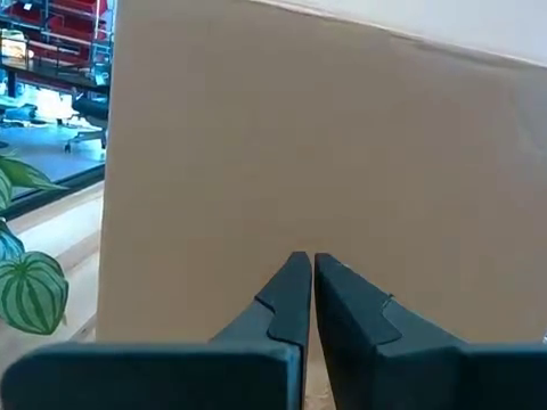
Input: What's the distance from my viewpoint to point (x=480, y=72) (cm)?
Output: 14.7 cm.
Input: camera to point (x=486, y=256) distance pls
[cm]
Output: 17.5 cm.
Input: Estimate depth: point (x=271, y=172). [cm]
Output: 16.0 cm.
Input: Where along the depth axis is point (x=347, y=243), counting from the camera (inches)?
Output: 6.7 in.
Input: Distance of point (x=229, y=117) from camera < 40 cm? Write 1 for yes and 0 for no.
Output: 1
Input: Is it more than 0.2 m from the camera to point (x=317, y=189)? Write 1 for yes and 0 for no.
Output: 0
